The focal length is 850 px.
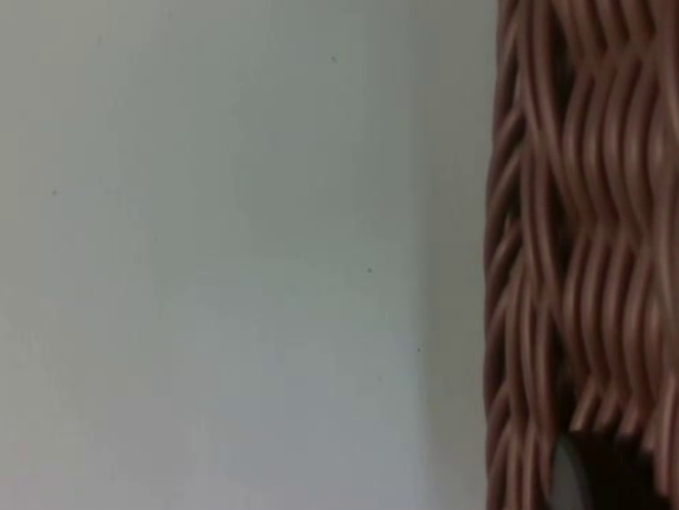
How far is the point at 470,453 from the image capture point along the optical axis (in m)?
0.295

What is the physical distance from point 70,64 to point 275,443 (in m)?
0.125

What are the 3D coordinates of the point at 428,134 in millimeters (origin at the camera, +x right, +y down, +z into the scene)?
(29, -39, 276)

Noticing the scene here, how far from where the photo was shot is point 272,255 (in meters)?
0.255

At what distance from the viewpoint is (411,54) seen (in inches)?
10.65

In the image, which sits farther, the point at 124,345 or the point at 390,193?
the point at 390,193

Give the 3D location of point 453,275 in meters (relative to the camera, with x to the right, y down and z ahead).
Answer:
(0.038, 0.007, 0.285)

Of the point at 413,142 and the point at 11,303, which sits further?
the point at 413,142

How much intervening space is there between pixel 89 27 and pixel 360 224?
9.8cm

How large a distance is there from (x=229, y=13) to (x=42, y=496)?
0.471 ft

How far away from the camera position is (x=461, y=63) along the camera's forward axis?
27.9cm

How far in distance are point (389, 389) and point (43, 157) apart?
129 mm

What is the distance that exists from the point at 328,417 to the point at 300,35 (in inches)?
4.63

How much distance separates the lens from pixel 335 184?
262 mm

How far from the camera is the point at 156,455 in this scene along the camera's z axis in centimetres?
24.3

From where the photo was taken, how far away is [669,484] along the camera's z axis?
119 mm

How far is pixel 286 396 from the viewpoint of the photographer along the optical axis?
0.261 meters

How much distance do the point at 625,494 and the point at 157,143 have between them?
158 millimetres

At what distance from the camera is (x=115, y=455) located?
238mm

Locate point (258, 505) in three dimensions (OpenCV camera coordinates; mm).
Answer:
(-25, 76, 259)

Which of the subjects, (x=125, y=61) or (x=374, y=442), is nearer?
(x=125, y=61)
